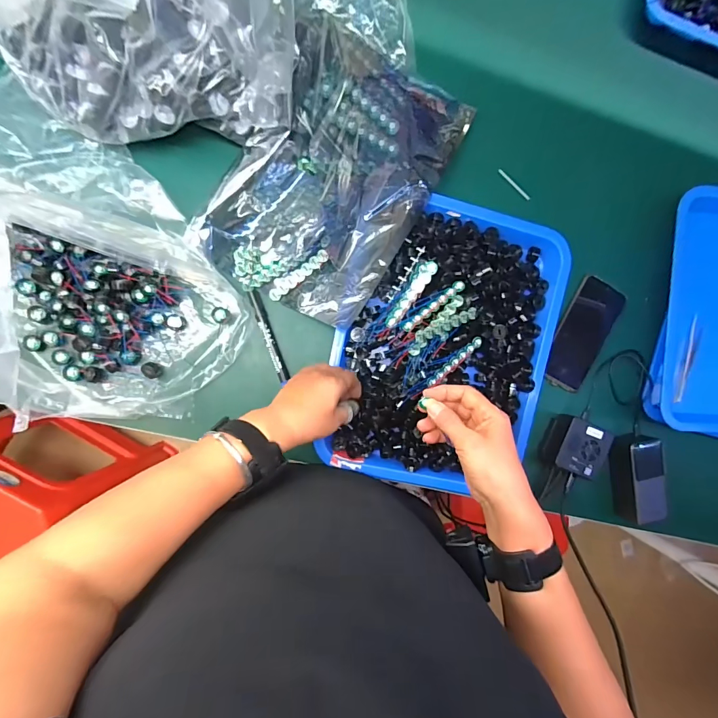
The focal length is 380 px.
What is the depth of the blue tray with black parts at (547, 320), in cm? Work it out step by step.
Edge pixels: (477, 205), (406, 484)
Actual size ≈ 39.2 cm
Size in pixels = √((477 - 406)² + (484 - 205)²) = 288 px
Depth = focal length · actual size / size in pixels = 380 · 39.2 / 288 = 51.7 cm
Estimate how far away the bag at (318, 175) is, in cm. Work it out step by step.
Edge pixels: (383, 53), (246, 290)
Actual size ≈ 33.8 cm
Size in pixels = √((383 - 246)² + (290 - 53)²) = 274 px
Depth = focal length · actual size / size in pixels = 380 · 33.8 / 274 = 46.9 cm
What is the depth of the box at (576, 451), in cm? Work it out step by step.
Edge pixels: (545, 430), (606, 459)
Actual size ≈ 9.9 cm
Size in pixels = √((606 - 545)² + (459 - 430)²) = 68 px
Depth = focal length · actual size / size in pixels = 380 · 9.9 / 68 = 55.3 cm
